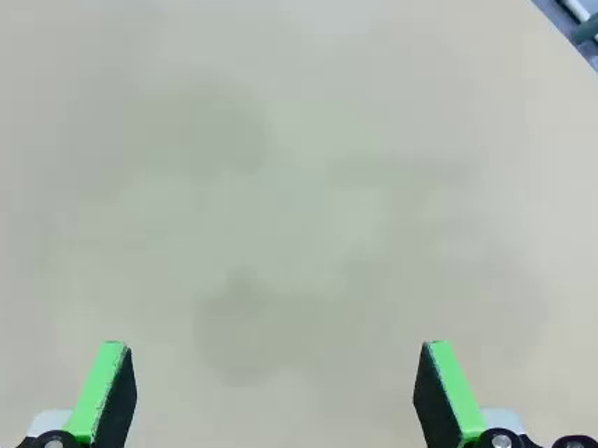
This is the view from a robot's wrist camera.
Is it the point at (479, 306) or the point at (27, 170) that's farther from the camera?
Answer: The point at (479, 306).
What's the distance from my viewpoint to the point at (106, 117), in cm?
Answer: 25.1 cm.
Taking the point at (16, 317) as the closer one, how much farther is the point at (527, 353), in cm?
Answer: 7.2 cm.
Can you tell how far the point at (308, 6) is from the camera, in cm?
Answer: 28.8 cm.
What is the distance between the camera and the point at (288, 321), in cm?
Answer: 26.3 cm.
